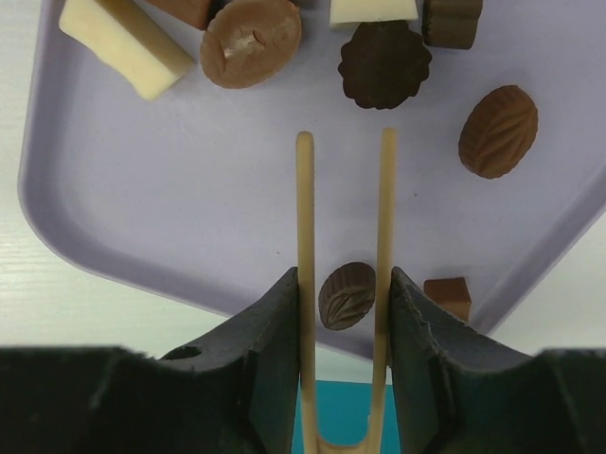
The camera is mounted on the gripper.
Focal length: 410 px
The scene depth at the lilac tray @ (157, 180) is 17 cm.
Laterally, the cream-white chocolate block @ (110, 24) lies away from the gripper tips by 7 cm left.
The horizontal offset in the image from the tool tip to the lilac tray @ (157, 180) is 8 cm left.
The remaining forward travel before the fingers are even with the cream-white chocolate block @ (110, 24) is 4 cm.
